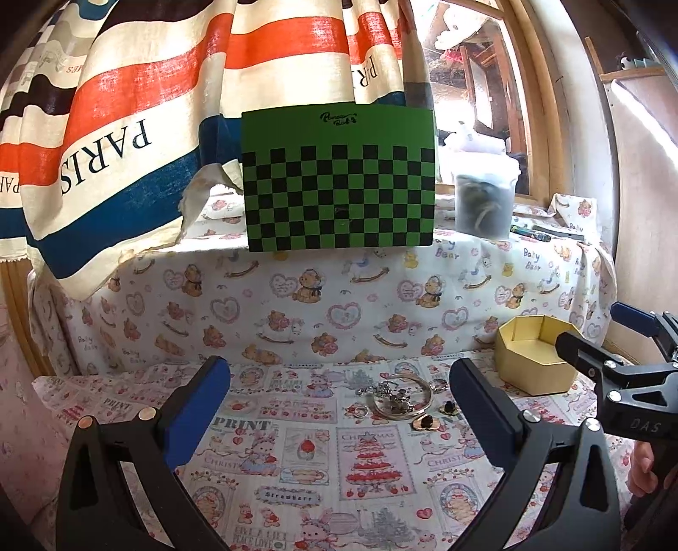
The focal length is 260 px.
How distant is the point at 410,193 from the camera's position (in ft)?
0.70

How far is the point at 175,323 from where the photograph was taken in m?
0.27

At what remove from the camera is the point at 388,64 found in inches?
9.40

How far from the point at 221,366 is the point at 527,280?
33.6 centimetres

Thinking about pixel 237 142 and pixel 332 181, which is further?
pixel 237 142

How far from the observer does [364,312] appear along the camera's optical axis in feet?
0.90

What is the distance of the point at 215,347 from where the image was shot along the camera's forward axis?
0.912ft

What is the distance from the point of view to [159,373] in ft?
0.84

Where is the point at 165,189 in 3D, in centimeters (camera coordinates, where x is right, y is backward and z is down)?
(-18.5, -22.3, -10.1)

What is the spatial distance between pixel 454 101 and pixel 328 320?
2.939 ft

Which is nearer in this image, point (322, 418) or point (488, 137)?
point (322, 418)

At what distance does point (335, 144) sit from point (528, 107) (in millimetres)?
483

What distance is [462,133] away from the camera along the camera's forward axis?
40.0cm

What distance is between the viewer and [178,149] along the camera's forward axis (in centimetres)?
21.9

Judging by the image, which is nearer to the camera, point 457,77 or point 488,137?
point 488,137

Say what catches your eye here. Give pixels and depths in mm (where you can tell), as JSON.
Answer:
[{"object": "green checkered box", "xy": [339, 178], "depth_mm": 206}, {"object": "silver bangle", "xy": [403, 396]}]

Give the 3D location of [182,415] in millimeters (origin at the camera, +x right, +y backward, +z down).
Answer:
(-48, -64, 41)

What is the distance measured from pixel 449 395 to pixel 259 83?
16.72 inches
